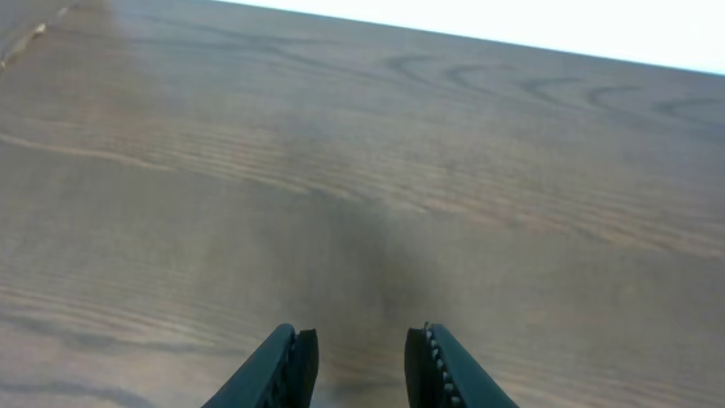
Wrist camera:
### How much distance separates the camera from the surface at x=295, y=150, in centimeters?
Approximately 50.9 cm.

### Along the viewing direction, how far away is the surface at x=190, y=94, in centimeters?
Estimated at 55.2 cm.

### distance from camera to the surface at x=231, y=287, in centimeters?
Estimated at 40.7 cm.

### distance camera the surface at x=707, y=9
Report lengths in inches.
Approximately 23.1 in.

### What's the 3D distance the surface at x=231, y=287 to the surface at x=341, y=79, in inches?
That's roughly 12.9 in.

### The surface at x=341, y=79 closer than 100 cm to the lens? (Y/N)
Y

